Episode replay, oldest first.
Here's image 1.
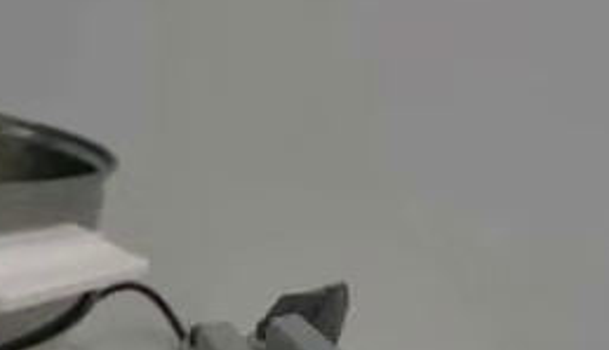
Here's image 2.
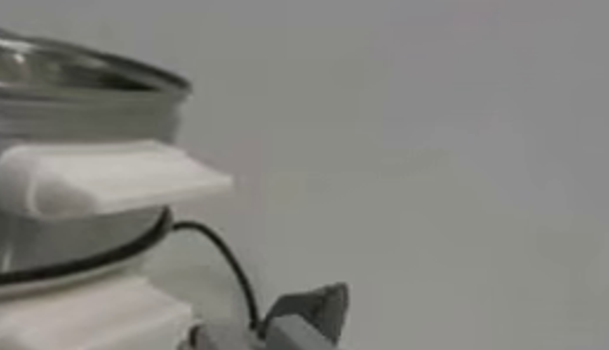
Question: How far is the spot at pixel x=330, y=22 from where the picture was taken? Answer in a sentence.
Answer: I'd estimate 0.625 m.

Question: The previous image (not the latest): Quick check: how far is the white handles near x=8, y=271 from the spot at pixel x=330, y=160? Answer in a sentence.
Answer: I get 0.342 m.

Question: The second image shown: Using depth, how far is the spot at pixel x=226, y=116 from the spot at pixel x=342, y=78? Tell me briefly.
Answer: About 0.110 m apart.

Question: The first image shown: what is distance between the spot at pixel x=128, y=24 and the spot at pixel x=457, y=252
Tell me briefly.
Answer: approx 0.349 m

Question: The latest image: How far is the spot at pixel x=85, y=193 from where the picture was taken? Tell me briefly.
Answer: Looks like 0.282 m.

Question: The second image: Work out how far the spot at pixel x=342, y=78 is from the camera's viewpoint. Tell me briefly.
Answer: Approximately 0.623 m.

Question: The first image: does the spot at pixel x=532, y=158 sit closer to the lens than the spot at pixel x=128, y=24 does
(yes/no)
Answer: Yes.

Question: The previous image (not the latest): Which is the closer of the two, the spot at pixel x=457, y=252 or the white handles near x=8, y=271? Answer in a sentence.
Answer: Pretty sure it's the white handles near x=8, y=271.

